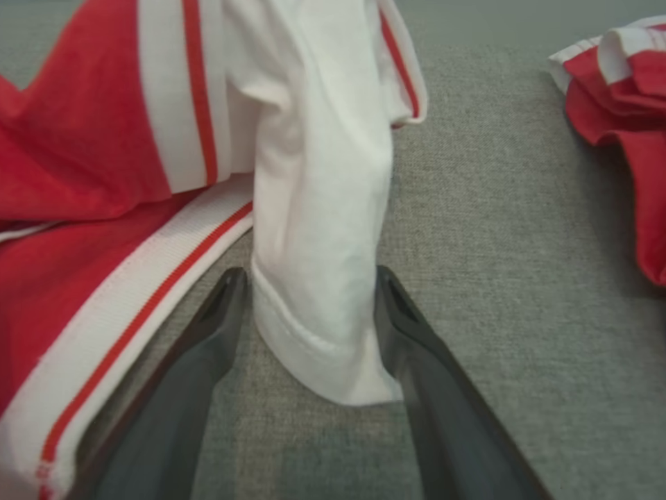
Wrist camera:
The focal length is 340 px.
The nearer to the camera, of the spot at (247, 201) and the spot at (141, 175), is the spot at (141, 175).
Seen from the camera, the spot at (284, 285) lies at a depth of 8.6 cm.
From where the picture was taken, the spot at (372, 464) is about 8.6 cm away.
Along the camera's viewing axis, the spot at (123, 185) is 9.1 cm out.
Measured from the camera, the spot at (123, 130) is 7.7 cm away.
